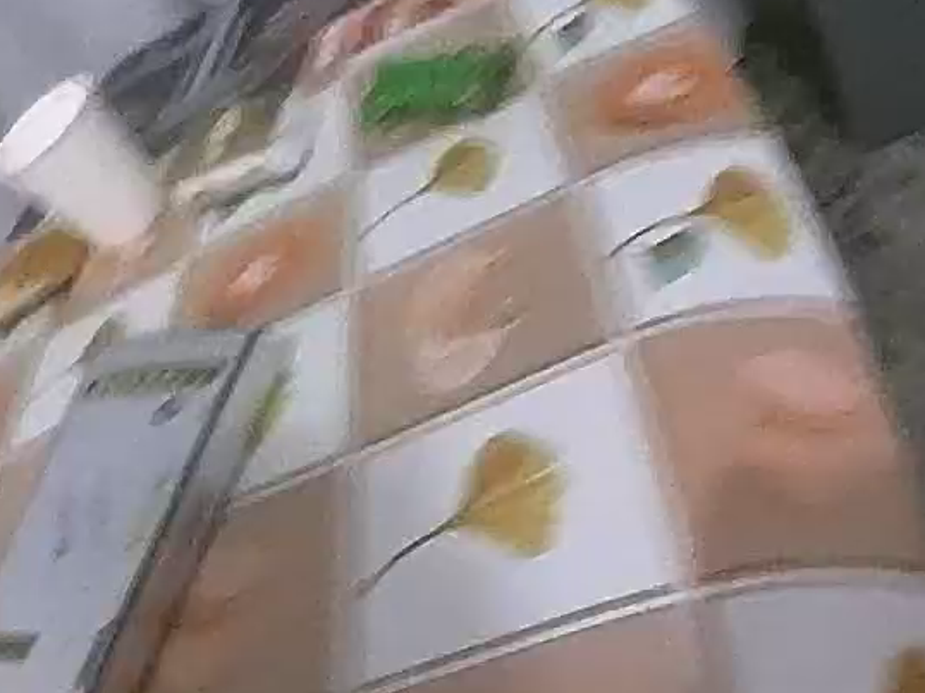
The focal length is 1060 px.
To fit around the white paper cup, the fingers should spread 6.4 centimetres.
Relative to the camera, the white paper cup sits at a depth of 54.0 centimetres.
